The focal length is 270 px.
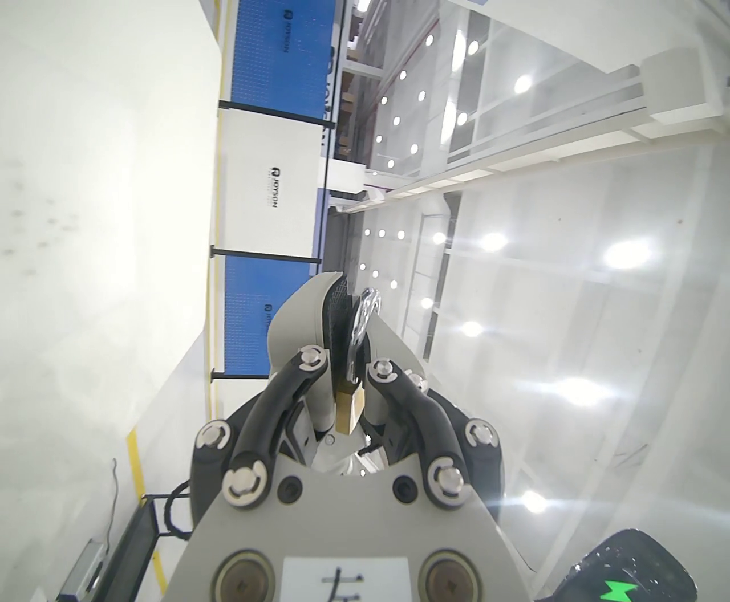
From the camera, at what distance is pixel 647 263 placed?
355.8 cm

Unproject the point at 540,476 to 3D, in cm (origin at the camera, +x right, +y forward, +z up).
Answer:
(386.8, 540.1, -364.5)

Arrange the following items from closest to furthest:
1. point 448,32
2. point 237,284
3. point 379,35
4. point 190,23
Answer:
point 190,23
point 237,284
point 448,32
point 379,35

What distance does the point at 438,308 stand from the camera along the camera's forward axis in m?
8.503

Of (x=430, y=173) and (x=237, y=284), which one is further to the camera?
(x=430, y=173)

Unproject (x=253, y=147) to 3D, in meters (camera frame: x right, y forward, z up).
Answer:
(-1.006, 2.655, 1.527)

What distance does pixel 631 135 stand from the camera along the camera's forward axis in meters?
2.871

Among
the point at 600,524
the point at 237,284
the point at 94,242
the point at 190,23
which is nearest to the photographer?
the point at 94,242

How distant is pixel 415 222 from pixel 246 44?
7.440 metres

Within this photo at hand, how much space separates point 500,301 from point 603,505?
4.135 metres

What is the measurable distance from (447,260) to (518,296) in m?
2.647

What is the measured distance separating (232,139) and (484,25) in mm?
7458

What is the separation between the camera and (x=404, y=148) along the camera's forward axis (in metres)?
9.365

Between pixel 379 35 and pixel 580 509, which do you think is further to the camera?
pixel 379 35

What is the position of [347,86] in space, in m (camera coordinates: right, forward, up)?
(-0.303, 11.241, 9.151)

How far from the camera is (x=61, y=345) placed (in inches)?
8.14

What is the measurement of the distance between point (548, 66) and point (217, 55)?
6.880 m

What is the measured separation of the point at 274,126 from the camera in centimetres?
261.8

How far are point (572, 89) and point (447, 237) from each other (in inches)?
167.31

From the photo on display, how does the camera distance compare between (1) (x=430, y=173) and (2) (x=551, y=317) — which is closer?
(2) (x=551, y=317)

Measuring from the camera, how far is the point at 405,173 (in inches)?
369.45

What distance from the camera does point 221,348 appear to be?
10.684 ft

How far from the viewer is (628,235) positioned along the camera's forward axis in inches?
147.63
